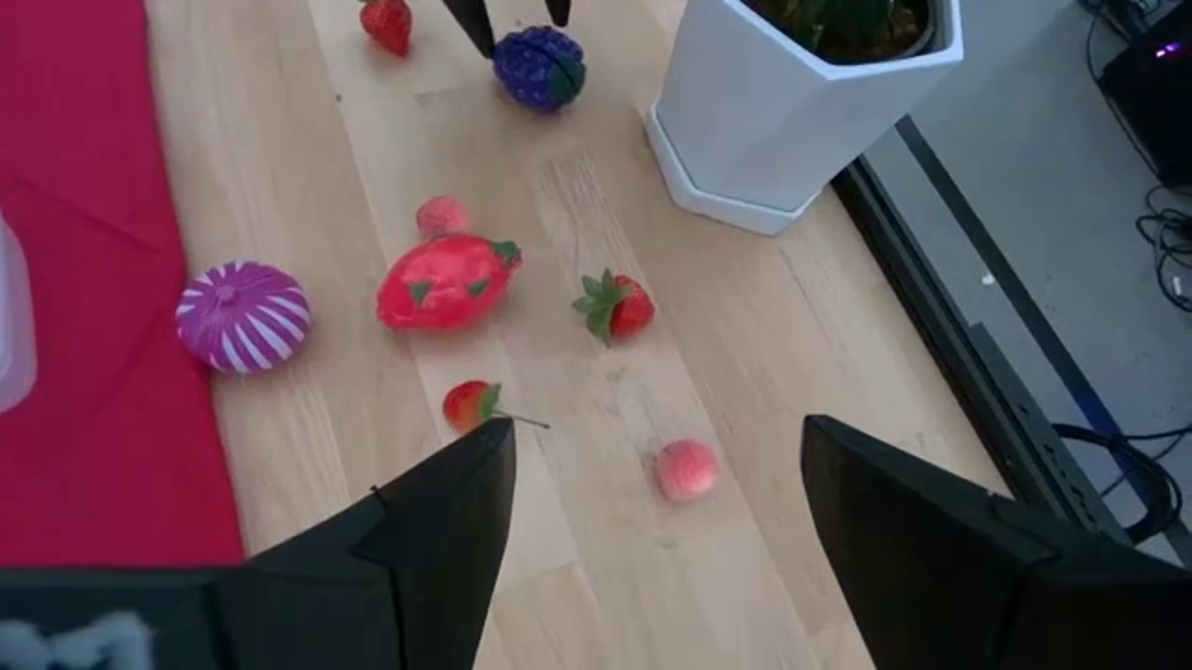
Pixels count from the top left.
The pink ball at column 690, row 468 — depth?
11.9 in
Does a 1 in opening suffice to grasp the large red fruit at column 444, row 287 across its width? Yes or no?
No
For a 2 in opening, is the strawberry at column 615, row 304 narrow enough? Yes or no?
Yes
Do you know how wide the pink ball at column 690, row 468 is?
1.2 in
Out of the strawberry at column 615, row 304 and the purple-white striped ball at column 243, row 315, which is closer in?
The purple-white striped ball
